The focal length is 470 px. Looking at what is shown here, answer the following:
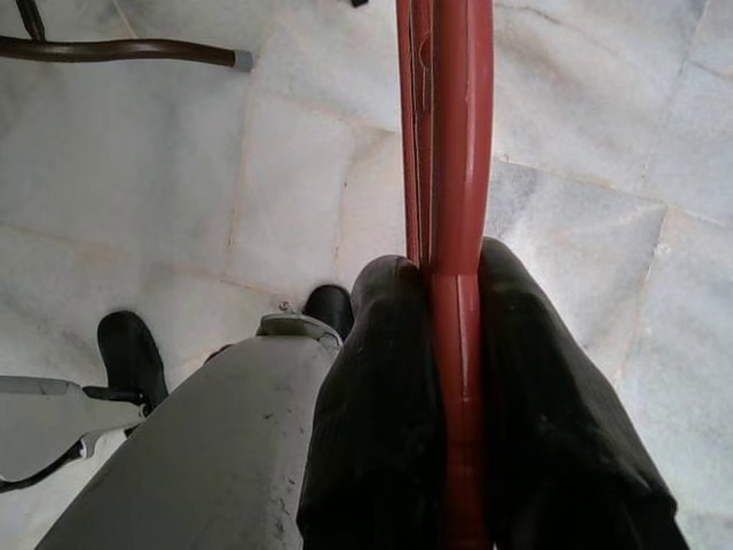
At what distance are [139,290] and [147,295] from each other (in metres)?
0.01

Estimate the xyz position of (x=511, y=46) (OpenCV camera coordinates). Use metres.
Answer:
(0.191, -0.290, 0.616)

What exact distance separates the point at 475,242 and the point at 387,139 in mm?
568

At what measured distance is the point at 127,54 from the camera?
505mm

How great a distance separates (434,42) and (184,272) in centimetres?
60.3

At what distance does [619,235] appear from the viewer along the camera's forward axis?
62.9 cm

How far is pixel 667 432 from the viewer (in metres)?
0.64

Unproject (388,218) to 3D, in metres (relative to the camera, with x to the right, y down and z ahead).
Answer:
(0.028, -0.062, 0.615)

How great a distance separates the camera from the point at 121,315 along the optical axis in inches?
23.82

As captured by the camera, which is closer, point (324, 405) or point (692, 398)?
point (324, 405)

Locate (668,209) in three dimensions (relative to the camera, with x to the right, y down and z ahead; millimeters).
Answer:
(410, -76, 631)

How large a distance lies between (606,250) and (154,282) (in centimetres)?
60.9

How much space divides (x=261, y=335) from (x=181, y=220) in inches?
14.26

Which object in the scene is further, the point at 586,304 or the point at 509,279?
the point at 586,304

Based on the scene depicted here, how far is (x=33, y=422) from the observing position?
0.37 meters

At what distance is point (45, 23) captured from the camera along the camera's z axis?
0.59m

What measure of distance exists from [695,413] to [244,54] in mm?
780

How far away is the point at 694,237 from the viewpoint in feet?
2.08

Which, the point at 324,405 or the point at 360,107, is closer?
the point at 324,405

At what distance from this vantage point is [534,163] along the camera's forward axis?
24.49 inches

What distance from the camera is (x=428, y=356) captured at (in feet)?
0.20
